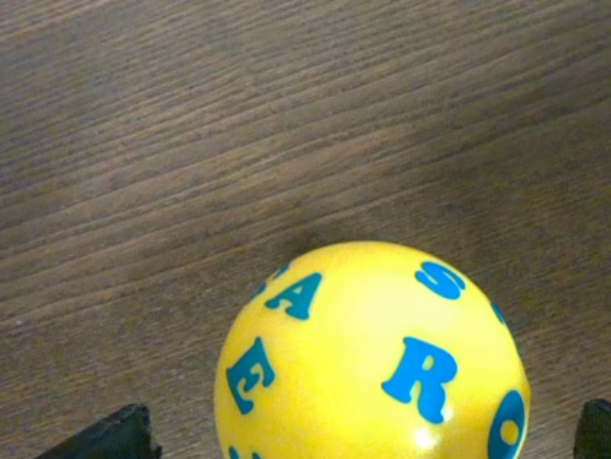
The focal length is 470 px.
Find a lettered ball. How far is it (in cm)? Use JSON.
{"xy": [374, 388], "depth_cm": 8.4}
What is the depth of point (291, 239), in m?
0.149
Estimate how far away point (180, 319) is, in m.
0.149
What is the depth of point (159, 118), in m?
0.161
